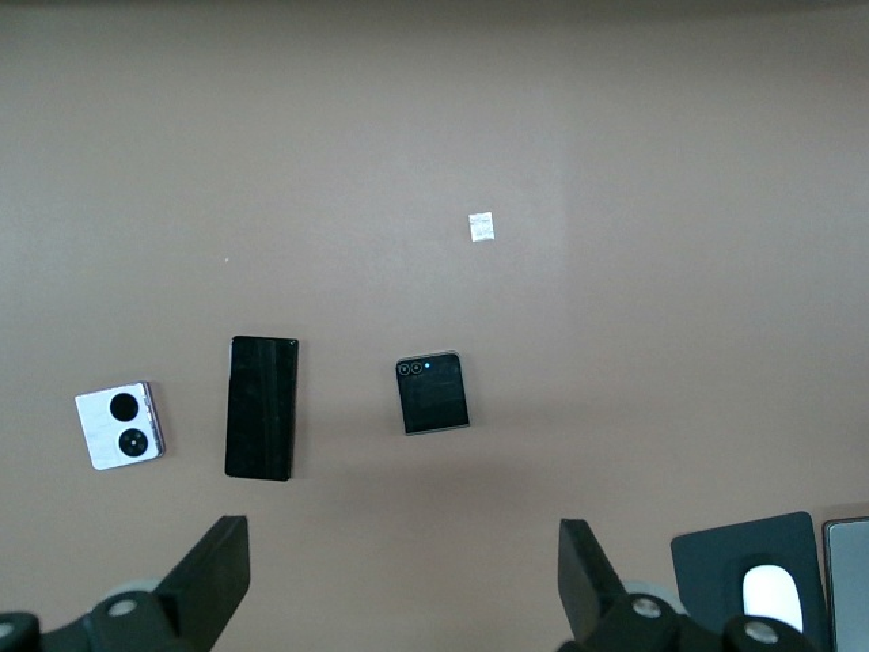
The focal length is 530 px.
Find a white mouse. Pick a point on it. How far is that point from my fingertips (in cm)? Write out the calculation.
Where the fingertips would meet: pixel (405, 530), depth ≈ 16.4 cm
White mouse: pixel (770, 594), depth ≈ 58.3 cm
Forward = object depth − fingertip depth = 58.3 − 16.4 = 41.9 cm
Right of the fingertips ≈ 38.1 cm
Down from the fingertips ≈ 23.1 cm
Total distance = √(forward² + right² + down²) = √(41.9² + 38.1² + 23.1²) = 61.2 cm
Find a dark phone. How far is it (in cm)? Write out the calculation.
Pixel: (264, 363)
Edges: (258, 478), (265, 337)
Size in the image = √((265 − 258)² + (478 − 337)²) = 141 px
Physical size ≈ 15.6 cm
Distance from the camera = focal length × physical size / size in the image = 530 × 15.6 / 141 = 58.6 cm
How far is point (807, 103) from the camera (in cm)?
56.3
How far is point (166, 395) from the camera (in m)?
0.585
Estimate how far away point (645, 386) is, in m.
0.583
